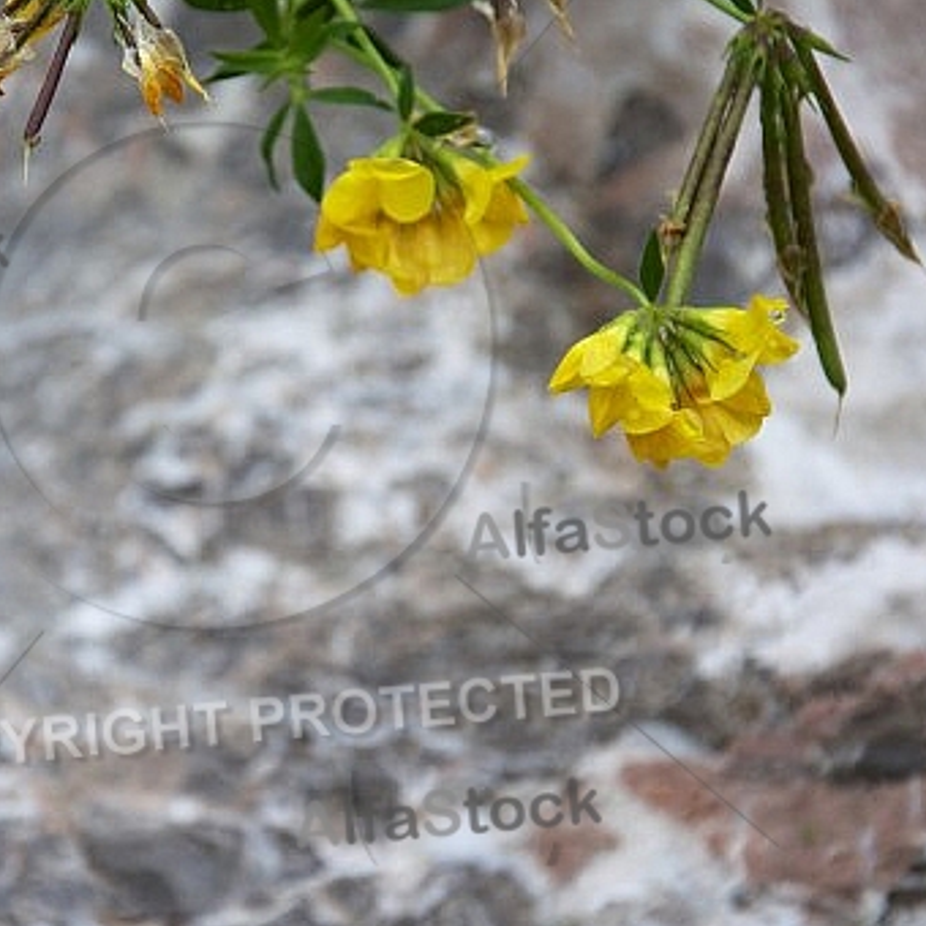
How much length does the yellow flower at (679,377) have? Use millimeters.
18

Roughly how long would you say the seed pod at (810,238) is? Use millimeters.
27

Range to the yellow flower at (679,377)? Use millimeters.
215

